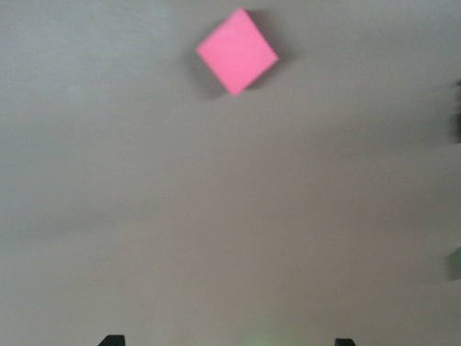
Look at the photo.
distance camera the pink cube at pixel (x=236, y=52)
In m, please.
0.355 metres
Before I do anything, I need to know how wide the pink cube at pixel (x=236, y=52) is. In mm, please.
60 millimetres
